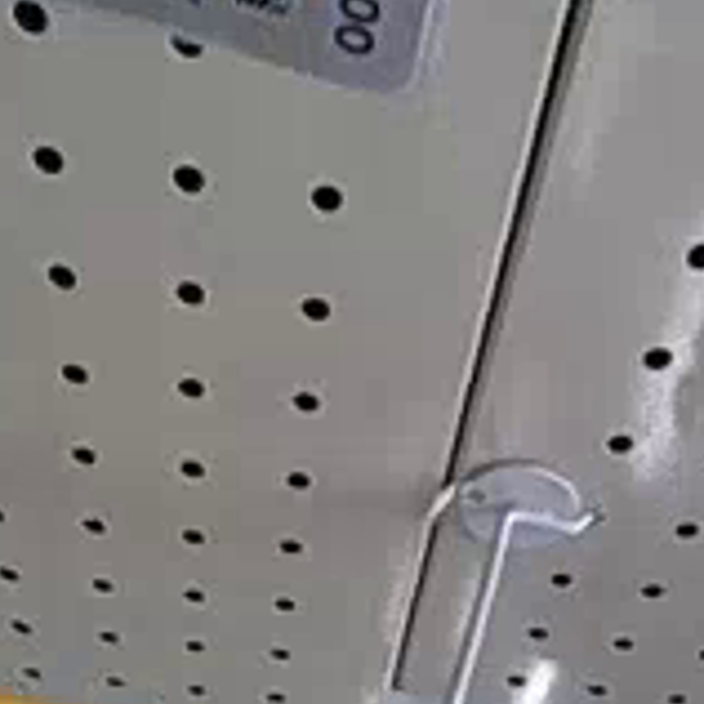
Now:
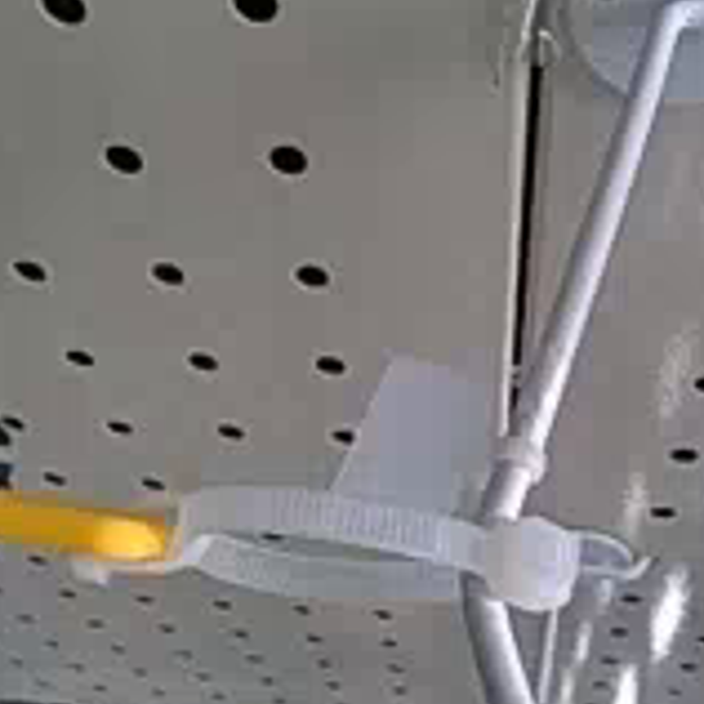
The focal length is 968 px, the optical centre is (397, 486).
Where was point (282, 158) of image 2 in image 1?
[288, 546]
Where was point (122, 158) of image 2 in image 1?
[193, 536]
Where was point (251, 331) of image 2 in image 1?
[236, 631]
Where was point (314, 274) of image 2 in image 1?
[286, 603]
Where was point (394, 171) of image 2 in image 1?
[352, 559]
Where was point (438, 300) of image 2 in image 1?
[361, 623]
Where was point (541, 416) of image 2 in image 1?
out of view
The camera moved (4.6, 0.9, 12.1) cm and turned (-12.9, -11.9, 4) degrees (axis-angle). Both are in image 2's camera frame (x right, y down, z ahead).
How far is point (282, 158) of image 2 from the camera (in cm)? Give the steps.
Same point in image 1: (288, 546)
Lens distortion: small
Corrected for the turn = (288, 546) rotated by (12.9, 11.9, -4) degrees = (487, 326)
Disparity in x = 487 - 282 = 205 px
Pixels from centre = 487 - 397 = 90 px
Depth = (focal length × move right - pixels from centre × move ahead) / disparity = (968 × 4.6 - 90 × 12.1) / 205 = (4452.8 - 1089) / 205 = 3363.8 / 205 = 16.4 cm
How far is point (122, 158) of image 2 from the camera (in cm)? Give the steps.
Same point in image 1: (193, 536)
Lens distortion: small
Corrected for the turn = (193, 536) rotated by (12.9, 11.9, -4) degrees = (393, 324)
Disparity in x = 393 - 122 = 271 px
Pixels from centre = 393 - 397 = -4 px
Depth = (focal length × move right - pixels from centre × move ahead) / disparity = (968 × 4.6 - (-4) × 12.1) / 271 = (4452.8 - (-48.4)) / 271 = 4501.2 / 271 = 16.6 cm
